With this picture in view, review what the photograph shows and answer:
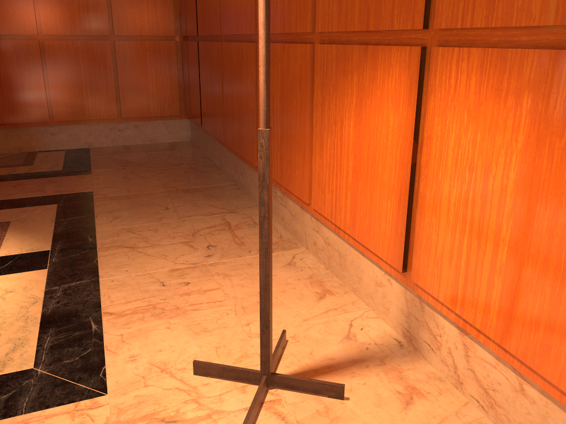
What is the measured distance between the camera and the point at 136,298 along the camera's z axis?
2095 millimetres

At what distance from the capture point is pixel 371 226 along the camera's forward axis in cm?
185

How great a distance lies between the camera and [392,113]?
165cm

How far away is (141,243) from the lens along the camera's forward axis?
8.71ft

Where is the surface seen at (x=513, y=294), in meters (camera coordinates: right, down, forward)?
(0.58, 0.26, 1.23)

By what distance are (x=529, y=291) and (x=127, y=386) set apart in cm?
122

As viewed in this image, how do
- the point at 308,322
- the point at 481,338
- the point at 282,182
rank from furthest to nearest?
the point at 282,182
the point at 308,322
the point at 481,338

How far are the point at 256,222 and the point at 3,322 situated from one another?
145cm

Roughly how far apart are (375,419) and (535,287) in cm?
61

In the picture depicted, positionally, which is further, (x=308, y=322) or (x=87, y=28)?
(x=87, y=28)

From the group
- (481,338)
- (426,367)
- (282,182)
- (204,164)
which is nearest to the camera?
(481,338)

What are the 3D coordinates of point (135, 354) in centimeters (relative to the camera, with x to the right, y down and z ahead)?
(-52, 57, 172)

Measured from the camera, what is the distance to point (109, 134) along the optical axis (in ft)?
16.5

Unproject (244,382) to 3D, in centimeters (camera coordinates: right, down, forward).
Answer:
(-13, 62, 159)

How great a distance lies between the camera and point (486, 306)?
1.33 metres

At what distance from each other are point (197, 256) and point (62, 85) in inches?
121

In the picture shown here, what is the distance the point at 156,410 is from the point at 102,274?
3.28 feet

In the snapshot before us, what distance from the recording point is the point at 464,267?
1.39 metres

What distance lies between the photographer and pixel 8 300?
2076 mm

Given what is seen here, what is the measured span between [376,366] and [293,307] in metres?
0.47

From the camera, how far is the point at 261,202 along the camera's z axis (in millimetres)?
1370

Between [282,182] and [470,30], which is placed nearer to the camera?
[470,30]

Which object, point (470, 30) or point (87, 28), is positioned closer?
point (470, 30)
